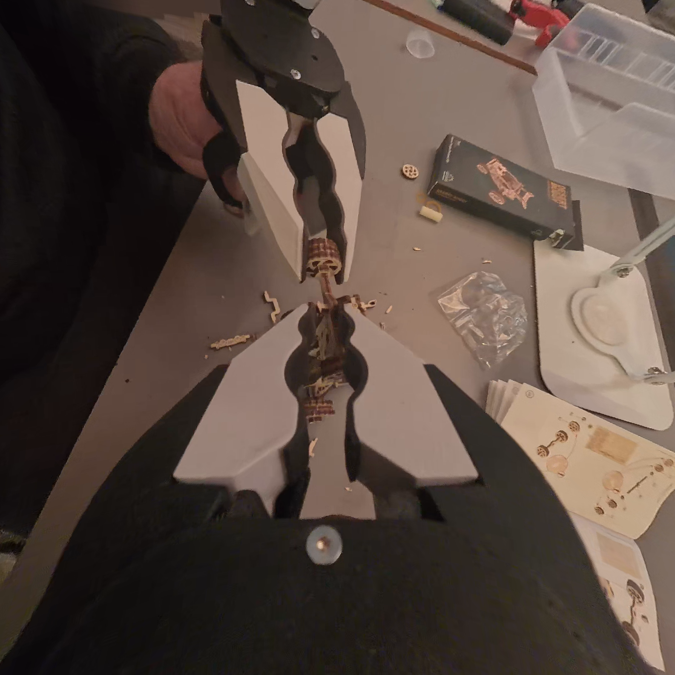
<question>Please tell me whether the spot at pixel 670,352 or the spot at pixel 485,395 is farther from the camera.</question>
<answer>The spot at pixel 670,352</answer>
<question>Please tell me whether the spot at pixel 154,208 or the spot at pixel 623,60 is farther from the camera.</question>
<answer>The spot at pixel 623,60</answer>
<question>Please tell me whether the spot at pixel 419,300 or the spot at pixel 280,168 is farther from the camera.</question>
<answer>The spot at pixel 419,300</answer>
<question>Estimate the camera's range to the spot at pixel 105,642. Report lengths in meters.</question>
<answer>0.039 m</answer>
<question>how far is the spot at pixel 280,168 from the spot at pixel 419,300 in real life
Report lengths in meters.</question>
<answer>0.214 m</answer>
